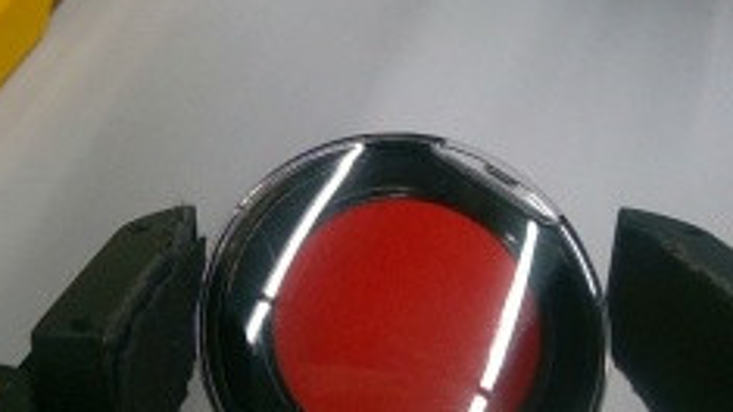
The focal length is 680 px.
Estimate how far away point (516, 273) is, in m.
0.09
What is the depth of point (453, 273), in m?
0.09
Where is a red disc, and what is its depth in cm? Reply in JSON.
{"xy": [407, 366], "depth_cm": 8.2}
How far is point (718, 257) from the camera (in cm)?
8.4
